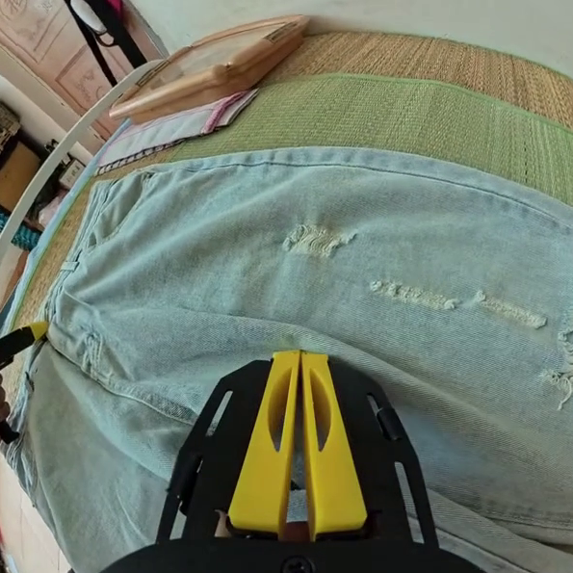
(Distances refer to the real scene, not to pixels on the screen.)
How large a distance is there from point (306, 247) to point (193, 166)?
205 millimetres

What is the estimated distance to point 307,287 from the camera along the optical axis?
216mm

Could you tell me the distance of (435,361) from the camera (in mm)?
164

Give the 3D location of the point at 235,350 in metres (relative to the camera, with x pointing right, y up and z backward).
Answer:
(-0.040, -0.047, -0.202)

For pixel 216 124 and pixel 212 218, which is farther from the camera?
pixel 216 124

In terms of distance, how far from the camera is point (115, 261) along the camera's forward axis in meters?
0.288

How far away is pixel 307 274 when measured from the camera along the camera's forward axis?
0.723 ft

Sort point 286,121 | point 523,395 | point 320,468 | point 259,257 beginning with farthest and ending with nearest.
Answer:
point 286,121
point 259,257
point 523,395
point 320,468

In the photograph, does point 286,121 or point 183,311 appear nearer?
point 183,311

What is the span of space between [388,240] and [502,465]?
0.191 m

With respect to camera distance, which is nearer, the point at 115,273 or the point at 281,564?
the point at 281,564

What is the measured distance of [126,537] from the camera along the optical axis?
142 millimetres

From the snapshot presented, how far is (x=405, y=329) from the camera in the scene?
0.590 feet

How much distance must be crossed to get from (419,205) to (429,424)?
0.180m

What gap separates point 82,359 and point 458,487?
366 mm

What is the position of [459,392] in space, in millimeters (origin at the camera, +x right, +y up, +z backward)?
(118, -65, -150)

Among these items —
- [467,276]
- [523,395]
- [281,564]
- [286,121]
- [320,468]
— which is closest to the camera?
[281,564]

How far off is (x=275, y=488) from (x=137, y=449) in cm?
16.7

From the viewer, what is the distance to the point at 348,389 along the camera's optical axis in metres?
0.091

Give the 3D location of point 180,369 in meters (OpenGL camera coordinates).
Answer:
(-0.089, -0.065, -0.208)

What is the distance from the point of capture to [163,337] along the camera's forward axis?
8.81 inches

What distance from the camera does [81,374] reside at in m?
0.234

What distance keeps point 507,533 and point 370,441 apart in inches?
6.30
